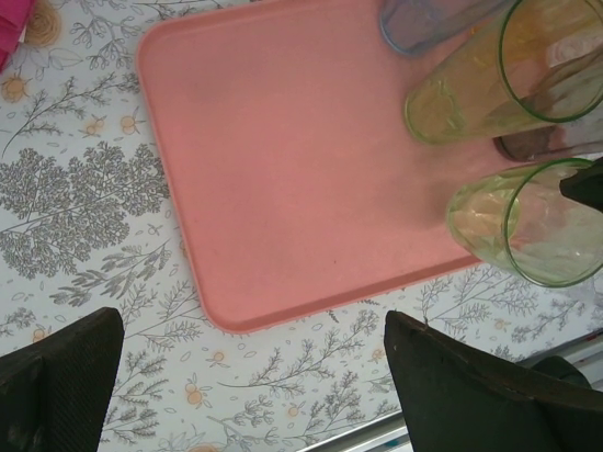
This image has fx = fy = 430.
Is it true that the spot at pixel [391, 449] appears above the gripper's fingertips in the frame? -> No.
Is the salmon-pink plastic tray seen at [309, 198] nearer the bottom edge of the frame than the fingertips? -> No.
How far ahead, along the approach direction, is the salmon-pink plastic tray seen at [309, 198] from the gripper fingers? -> Roughly 21.3 cm.
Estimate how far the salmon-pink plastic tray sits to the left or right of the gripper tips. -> Right 5.1 cm.
